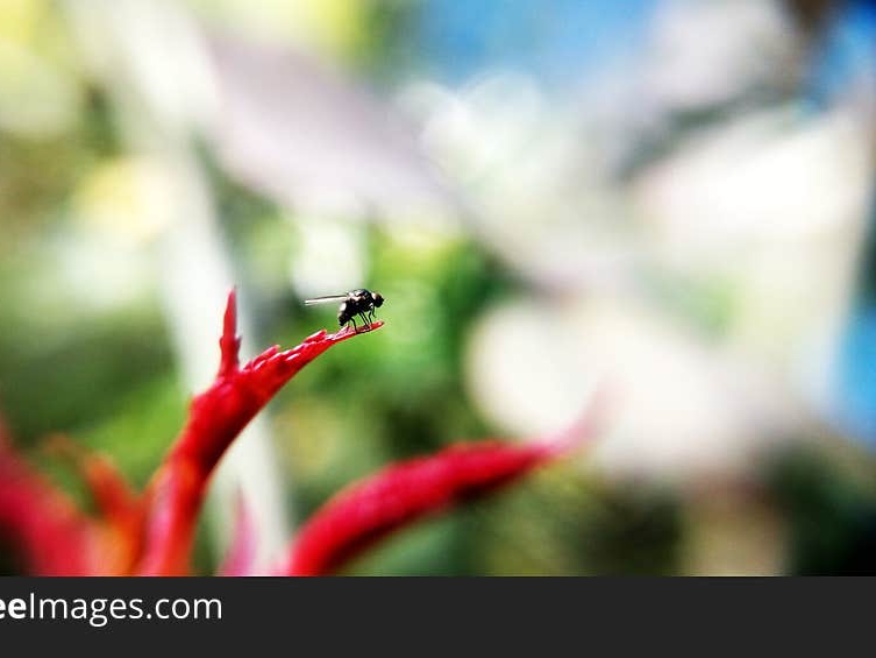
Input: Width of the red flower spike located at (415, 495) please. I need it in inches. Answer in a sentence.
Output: It's about 0.1 inches across.
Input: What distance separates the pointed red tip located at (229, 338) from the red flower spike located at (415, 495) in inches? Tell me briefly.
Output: Estimated: 0.8 inches.
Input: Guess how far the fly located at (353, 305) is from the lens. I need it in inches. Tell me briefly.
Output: Maybe 2.2 inches.
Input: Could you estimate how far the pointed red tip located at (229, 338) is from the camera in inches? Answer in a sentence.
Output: It's roughly 1.9 inches from the lens.
